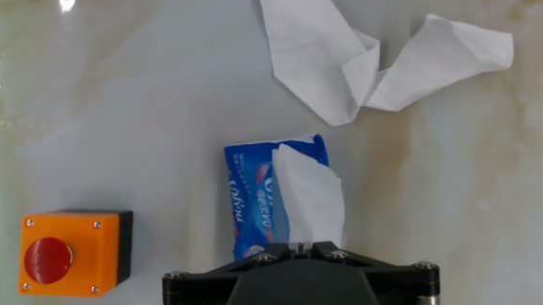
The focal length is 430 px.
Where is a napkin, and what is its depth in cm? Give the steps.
Position in the image: (310, 183)
Edges: (283, 201), (341, 189)
Span in pixels = √((341 - 283)² + (201 - 189)²) = 59 px
Real span ≈ 5.2 cm
Depth = focal length × real span / span in pixels = 430 × 5.2 / 59 = 37.9 cm
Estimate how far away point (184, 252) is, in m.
0.451
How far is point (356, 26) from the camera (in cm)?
45.5
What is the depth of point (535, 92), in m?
0.444
